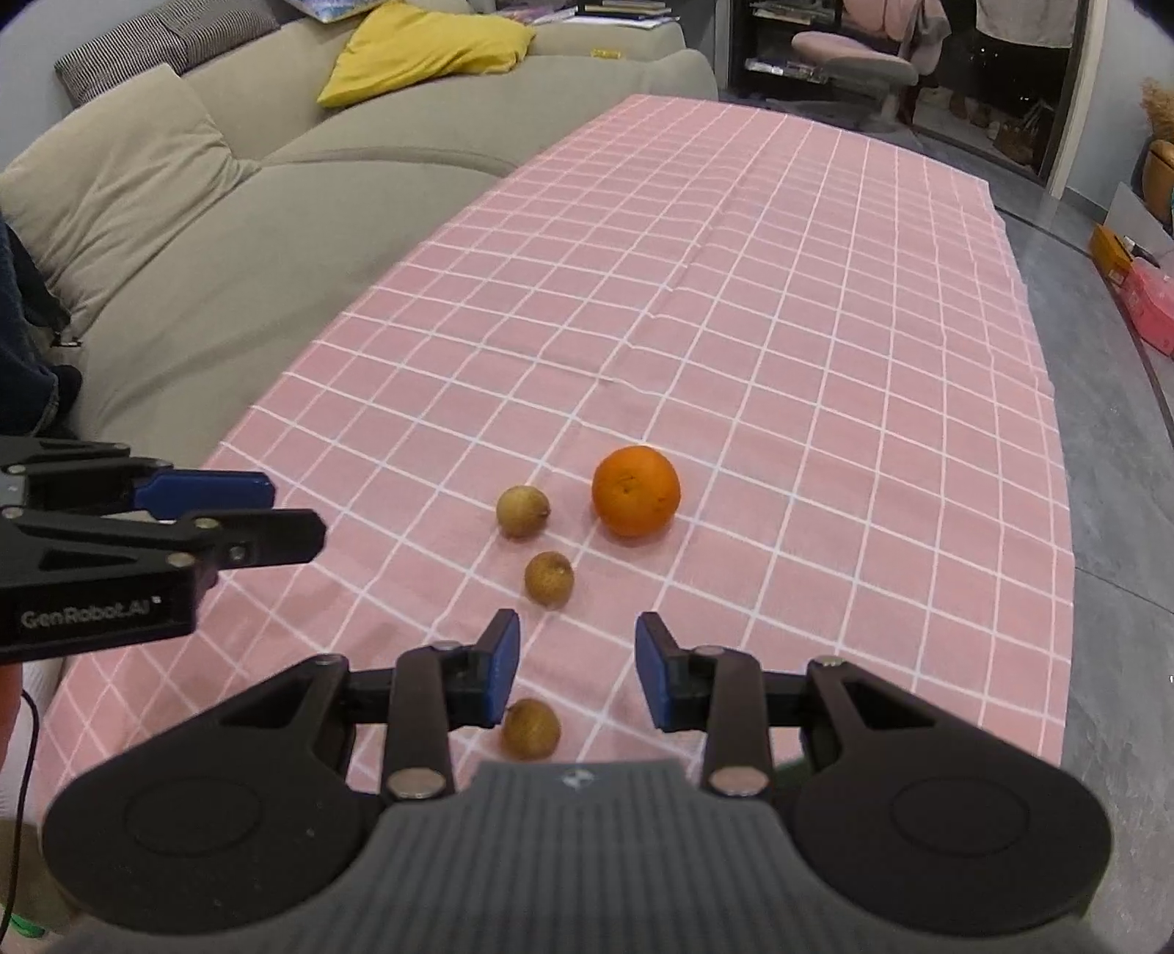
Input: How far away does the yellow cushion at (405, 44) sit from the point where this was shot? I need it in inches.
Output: 34.2 in
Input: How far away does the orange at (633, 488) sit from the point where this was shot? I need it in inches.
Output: 10.3 in
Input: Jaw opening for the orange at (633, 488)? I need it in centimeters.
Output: 4.3 cm
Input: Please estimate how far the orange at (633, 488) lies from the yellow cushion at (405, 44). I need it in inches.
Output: 48.8 in
